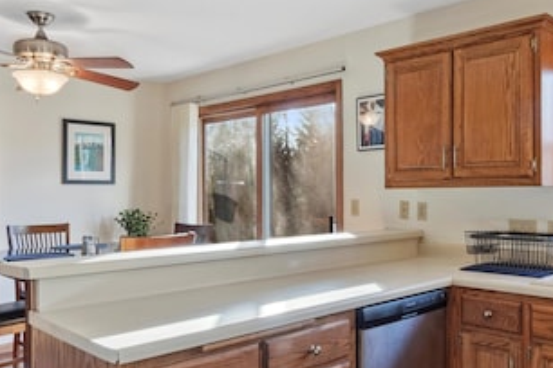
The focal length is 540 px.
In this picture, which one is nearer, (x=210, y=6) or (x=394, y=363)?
(x=394, y=363)

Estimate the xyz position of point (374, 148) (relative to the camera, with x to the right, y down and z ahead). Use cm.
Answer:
(66, -23, 353)

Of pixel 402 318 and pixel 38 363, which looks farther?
pixel 402 318

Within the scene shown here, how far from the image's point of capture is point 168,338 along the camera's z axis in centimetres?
147

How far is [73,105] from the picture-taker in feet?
16.6

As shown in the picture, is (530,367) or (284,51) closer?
(530,367)

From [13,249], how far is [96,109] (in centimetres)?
158

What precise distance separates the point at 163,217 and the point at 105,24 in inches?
93.9

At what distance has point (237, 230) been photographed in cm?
487

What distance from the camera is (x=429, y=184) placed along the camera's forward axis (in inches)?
110

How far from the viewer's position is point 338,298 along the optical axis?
6.48ft

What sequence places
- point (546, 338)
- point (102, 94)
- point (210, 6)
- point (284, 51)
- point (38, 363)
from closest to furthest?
point (38, 363)
point (546, 338)
point (210, 6)
point (284, 51)
point (102, 94)

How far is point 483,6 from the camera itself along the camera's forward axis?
300 cm

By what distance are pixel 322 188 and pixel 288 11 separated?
1326mm

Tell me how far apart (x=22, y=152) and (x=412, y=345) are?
12.6 ft

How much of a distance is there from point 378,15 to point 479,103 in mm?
1101

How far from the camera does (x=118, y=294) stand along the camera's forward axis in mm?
1978

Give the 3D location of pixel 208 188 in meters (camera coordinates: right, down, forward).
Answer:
(-0.63, 0.05, 5.21)

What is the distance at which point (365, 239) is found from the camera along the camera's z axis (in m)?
2.88

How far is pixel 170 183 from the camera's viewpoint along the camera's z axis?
5568 mm

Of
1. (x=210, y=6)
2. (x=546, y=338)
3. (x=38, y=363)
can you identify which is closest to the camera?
(x=38, y=363)

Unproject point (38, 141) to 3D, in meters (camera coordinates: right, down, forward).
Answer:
(-2.05, -0.36, 4.85)

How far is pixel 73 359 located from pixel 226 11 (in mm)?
2410
